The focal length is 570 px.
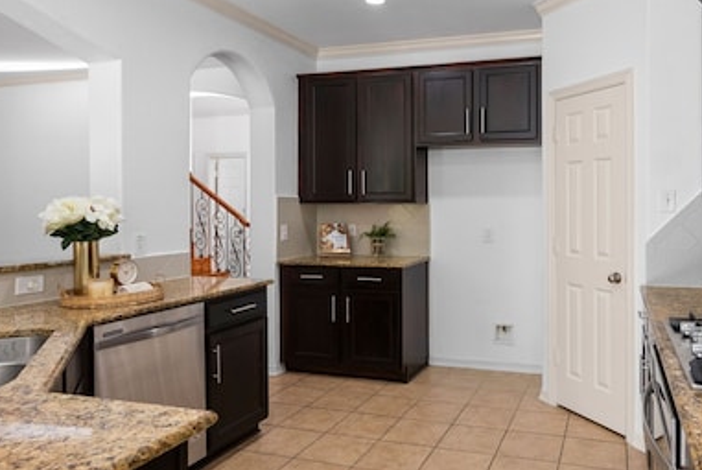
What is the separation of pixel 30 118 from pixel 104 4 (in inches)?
150

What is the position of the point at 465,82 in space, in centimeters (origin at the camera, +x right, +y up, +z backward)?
(87, 115, -414)

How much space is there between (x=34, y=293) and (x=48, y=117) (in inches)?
155

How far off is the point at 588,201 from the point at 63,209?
8.86 ft

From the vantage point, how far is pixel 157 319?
278 cm

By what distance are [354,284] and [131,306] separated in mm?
1924

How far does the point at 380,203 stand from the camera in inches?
185

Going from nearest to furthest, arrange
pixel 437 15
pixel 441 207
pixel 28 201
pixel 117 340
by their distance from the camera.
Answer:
pixel 117 340, pixel 437 15, pixel 441 207, pixel 28 201

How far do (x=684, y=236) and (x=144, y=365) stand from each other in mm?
2674

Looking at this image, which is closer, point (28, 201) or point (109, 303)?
point (109, 303)

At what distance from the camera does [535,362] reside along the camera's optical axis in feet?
14.3

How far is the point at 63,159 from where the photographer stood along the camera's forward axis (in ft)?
20.3

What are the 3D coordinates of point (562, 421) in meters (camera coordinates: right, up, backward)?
(1.30, -1.14, -3.38)

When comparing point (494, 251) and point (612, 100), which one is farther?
point (494, 251)

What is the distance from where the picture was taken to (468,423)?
137 inches

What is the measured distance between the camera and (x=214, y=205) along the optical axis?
228 inches

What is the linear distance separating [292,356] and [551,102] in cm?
275

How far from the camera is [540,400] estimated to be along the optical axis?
3733 mm

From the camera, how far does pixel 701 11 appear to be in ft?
8.51

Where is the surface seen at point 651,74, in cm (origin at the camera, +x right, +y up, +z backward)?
(158, 84, -273)

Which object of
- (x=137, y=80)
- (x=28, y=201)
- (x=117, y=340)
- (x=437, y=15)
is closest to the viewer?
(x=117, y=340)

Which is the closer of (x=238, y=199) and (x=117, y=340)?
(x=117, y=340)

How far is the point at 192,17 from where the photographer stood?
363 centimetres
